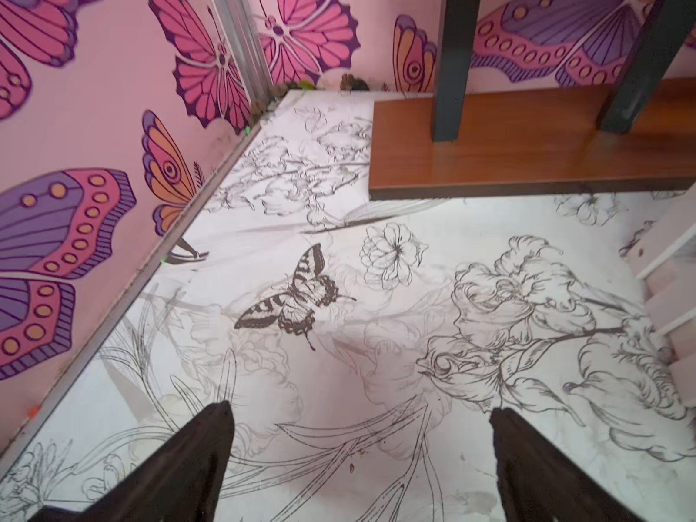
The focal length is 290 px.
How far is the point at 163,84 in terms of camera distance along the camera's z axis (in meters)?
0.330

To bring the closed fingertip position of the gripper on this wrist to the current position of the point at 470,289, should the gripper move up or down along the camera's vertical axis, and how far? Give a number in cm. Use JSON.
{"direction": "up", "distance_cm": 2.9}

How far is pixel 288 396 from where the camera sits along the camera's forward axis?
0.622ft

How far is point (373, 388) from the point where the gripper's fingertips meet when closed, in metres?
0.092

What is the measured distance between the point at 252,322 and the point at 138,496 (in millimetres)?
163

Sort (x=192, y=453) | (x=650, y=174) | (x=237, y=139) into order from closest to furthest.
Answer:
(x=192, y=453), (x=650, y=174), (x=237, y=139)

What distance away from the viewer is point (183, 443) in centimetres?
7.9

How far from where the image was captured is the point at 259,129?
38.7cm

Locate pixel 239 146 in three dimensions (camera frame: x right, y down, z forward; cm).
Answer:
(-13.3, -13.2, 36.7)

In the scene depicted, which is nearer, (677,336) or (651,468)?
(651,468)

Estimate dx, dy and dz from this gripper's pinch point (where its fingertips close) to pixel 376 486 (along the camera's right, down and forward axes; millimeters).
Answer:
(11, 63, 60)

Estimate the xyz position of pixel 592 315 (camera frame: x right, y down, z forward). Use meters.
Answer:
(0.162, 0.034, 0.187)

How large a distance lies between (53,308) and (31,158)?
0.385 feet

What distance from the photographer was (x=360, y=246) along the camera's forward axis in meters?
0.248

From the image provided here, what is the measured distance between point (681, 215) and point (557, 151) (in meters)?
0.117

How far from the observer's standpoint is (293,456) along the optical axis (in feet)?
0.560

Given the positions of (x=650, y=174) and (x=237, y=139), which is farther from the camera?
(x=237, y=139)

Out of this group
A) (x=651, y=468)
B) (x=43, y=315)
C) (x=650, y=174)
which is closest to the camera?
(x=651, y=468)

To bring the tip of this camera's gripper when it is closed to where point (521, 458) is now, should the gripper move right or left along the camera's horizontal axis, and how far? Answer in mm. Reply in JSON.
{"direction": "right", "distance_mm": 42}

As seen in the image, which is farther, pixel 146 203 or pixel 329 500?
pixel 146 203

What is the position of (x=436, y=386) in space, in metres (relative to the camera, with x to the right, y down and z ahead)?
(0.055, 0.072, 0.179)

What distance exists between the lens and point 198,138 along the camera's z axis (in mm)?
384

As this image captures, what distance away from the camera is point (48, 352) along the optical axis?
10.57 inches

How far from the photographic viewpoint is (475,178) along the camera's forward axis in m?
0.254

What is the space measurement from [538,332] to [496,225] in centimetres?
8.9

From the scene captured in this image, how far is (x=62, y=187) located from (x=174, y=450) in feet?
0.950

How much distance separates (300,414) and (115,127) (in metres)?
0.305
